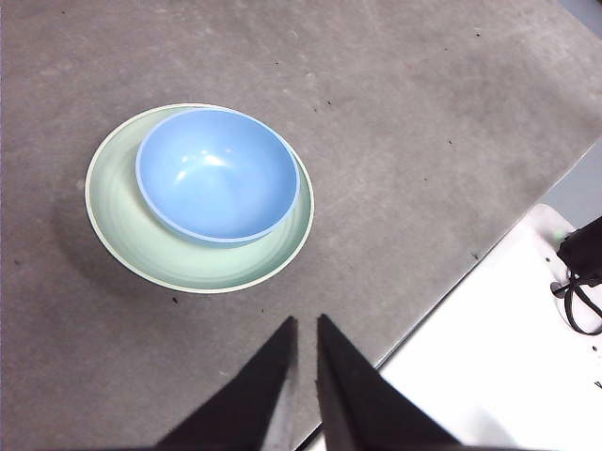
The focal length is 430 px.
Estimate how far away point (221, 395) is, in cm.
8.1
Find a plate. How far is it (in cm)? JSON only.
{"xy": [142, 244], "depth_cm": 36.6}
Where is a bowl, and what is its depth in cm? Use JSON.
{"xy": [217, 173], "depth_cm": 42.1}
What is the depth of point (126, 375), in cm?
32.3
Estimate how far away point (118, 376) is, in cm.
32.1
